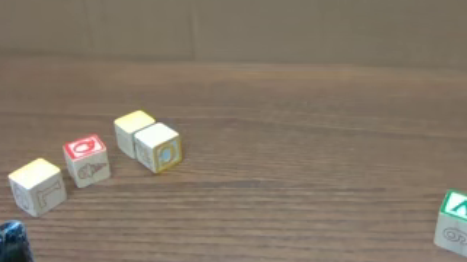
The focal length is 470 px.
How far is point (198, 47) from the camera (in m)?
0.65
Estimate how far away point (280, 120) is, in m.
0.51
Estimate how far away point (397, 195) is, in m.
0.39
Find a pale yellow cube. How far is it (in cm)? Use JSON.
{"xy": [37, 185], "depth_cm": 36.9}
